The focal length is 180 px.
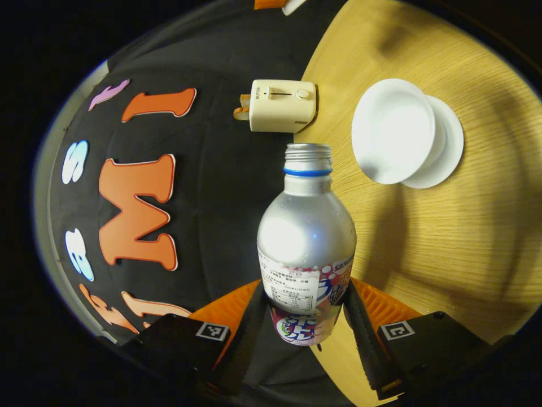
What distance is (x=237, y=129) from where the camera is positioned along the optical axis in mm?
502

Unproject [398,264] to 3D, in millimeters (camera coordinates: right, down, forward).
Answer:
(140, 79, 154)

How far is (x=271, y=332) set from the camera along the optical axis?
0.522m

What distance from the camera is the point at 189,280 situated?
504 mm

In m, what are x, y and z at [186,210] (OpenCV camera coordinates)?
(-0.277, 0.024, 0.541)

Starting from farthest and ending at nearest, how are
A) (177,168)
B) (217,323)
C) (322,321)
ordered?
(177,168) > (322,321) > (217,323)

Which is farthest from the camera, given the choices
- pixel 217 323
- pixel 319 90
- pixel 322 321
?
pixel 319 90

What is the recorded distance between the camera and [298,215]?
0.089 meters

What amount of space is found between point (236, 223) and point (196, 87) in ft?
1.739

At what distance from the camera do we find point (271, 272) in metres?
0.097

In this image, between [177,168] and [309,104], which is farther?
[177,168]

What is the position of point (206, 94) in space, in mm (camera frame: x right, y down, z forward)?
(-223, -385, 447)

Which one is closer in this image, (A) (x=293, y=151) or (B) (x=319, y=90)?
(A) (x=293, y=151)

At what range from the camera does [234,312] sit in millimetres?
93

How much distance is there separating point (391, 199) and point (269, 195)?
0.425m

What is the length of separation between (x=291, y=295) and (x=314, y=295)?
1.4 cm

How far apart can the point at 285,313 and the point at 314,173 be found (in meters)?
0.105

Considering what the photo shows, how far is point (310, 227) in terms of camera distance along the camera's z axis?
8.5 cm

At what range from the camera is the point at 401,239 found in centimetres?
15.6

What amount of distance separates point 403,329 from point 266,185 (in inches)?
21.26

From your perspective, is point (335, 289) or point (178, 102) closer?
point (335, 289)

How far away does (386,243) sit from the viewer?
182mm

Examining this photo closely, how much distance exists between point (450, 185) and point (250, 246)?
568mm
